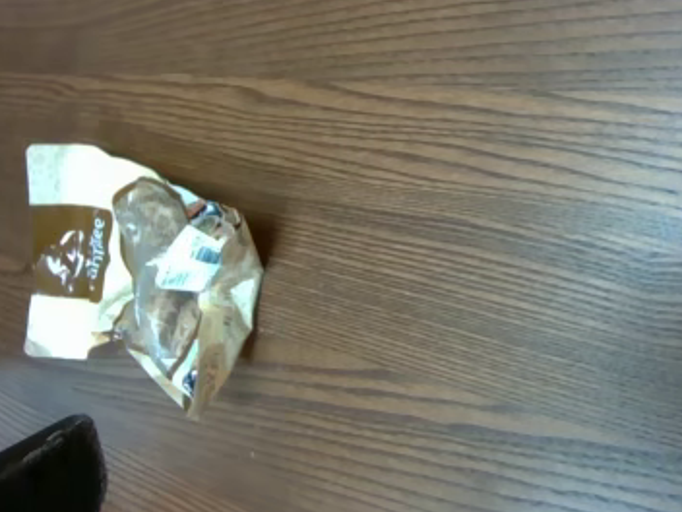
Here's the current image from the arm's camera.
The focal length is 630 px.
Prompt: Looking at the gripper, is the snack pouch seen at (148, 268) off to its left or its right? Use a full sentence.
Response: With the gripper as reference, the snack pouch seen at (148, 268) sits to the left.

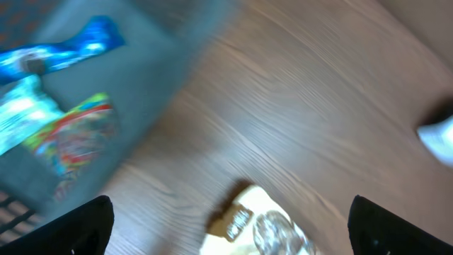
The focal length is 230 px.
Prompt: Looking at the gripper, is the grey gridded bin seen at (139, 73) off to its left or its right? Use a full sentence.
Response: With the gripper as reference, the grey gridded bin seen at (139, 73) sits to the left.

